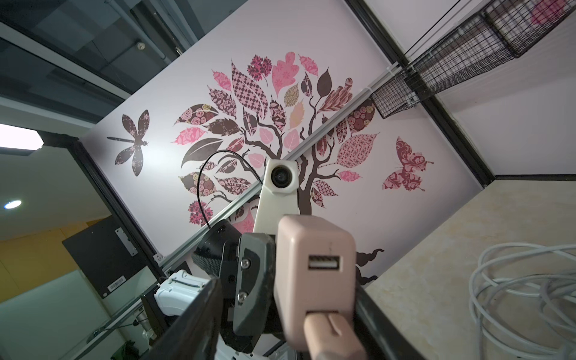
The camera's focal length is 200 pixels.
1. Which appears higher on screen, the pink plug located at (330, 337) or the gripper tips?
the gripper tips
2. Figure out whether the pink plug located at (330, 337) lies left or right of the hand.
right
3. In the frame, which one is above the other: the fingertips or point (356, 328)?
the fingertips
